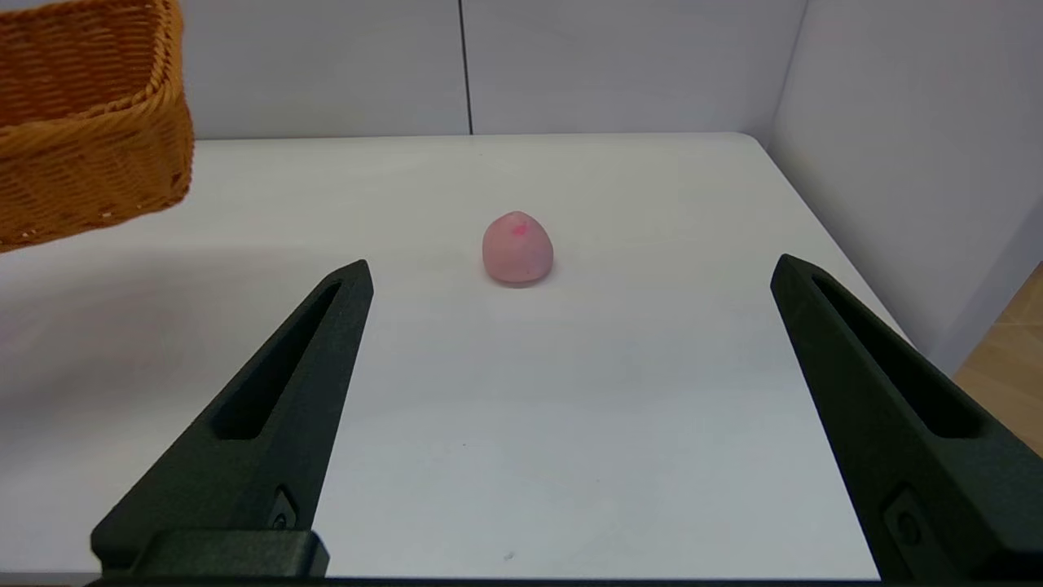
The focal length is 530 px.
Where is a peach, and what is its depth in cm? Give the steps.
Location: (518, 248)
Opposite edges: (517, 211), (517, 287)
Size in pixels = 287 - 211 = 76 px
Physical size ~ 6.0 cm
Distance from the camera = focal length * physical size / size in pixels = 530 * 6.0 / 76 = 41.8 cm
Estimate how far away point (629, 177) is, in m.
0.580
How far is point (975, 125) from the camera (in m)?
0.366
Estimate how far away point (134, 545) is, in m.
0.062
